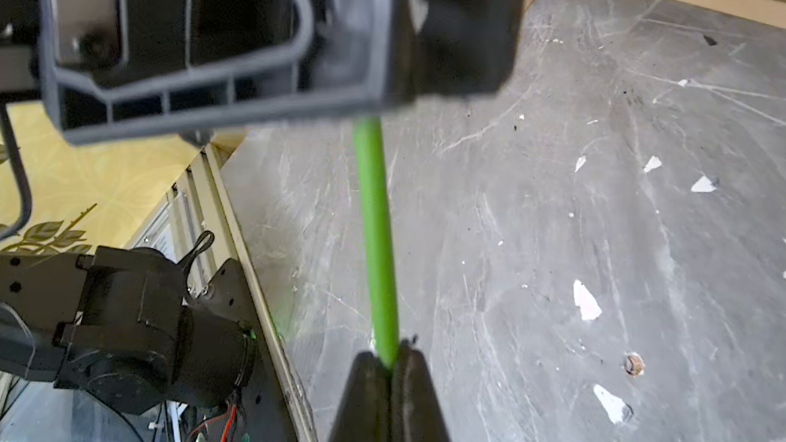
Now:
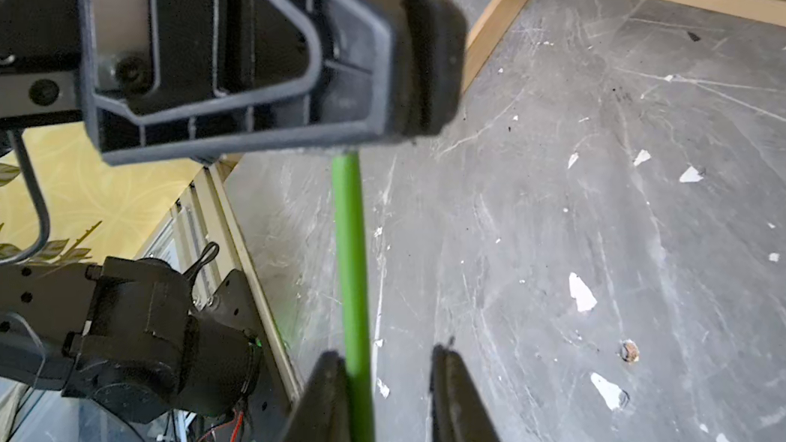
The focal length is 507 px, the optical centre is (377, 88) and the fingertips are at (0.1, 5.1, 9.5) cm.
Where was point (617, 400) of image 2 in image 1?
[620, 414]
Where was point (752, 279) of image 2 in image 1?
[765, 296]
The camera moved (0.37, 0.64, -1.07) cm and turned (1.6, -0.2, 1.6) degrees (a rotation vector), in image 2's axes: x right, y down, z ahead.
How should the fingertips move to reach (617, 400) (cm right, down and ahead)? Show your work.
Match in image 1: (620, 414)
Lens distortion: small
Corrected for the turn = (620, 414) rotated by (-1.6, 0.2, -1.6) degrees = (636, 428)
Shift in y = 428 − 400 = 28 px
Pixels from centre = 428 − 88 = 340 px
Depth = (focal length × move down − pixels from centre × move ahead) ÷ shift = (507 × 0.64 − 340 × (-1.07)) ÷ 28 = (324.48 − (-363.8)) ÷ 28 = 688.28 ÷ 28 = 24.6 cm
Right of the camera ≈ 11.6 cm
Down from the camera ≈ 14.1 cm
Offset = (right, down, depth) − fingertips = (11.6, 14.1, 24.6) − (0.1, 5.1, 9.5) = (11.5, 9.0, 15.1) cm
Would the fingertips close on that exact spot? no
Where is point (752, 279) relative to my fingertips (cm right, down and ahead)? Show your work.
Match in image 1: (765, 296)
Lens distortion: small
Corrected for the turn = (765, 296) rotated by (-1.6, 0.2, -1.6) degrees = (778, 302)
Shift in x = 778 − 752 = 26 px
Pixels from centre = 778 − 377 = 401 px
Depth = (focal length × move right − pixels from centre × move ahead) ÷ shift = (507 × 0.37 − 401 × (-1.07)) ÷ 26 = (187.59 − (-429.07)) ÷ 26 = 616.66 ÷ 26 = 23.7 cm
Right of the camera ≈ 17.5 cm
Down from the camera ≈ 8.3 cm
Offset = (right, down, depth) − fingertips = (17.5, 8.3, 23.7) − (0.1, 5.1, 9.5) = (17.4, 3.2, 14.2) cm
Would the fingertips close on that exact spot? no
